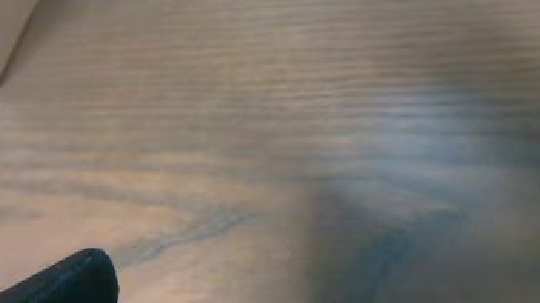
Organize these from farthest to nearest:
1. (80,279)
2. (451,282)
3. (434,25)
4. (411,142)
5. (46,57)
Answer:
(46,57) > (434,25) > (411,142) > (451,282) > (80,279)

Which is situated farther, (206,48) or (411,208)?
(206,48)

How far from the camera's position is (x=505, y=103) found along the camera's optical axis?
0.19 m

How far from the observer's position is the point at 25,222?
0.22 metres

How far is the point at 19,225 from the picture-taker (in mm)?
223

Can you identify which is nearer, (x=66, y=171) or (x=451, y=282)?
(x=451, y=282)

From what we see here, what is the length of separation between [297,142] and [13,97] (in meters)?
0.14

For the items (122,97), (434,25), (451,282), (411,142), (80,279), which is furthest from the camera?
(122,97)

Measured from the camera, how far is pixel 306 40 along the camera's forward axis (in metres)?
0.23

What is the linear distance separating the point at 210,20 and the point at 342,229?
123 mm

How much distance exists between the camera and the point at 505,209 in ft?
0.58

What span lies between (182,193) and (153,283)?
0.04 meters

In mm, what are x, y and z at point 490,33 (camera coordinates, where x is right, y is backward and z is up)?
(99, -209, 53)

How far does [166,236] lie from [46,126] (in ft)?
0.27

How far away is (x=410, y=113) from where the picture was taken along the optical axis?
202mm

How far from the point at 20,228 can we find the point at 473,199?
180 millimetres

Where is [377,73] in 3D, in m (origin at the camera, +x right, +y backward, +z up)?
(0.048, -0.214, 0.035)

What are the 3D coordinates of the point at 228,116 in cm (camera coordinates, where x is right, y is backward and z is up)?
(-1.7, -22.2, 1.6)

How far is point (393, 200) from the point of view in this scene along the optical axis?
189 mm

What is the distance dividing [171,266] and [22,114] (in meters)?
0.11

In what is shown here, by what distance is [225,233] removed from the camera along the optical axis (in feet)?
0.66

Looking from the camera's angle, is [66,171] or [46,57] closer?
[66,171]

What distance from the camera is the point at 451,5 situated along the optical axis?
0.722 feet
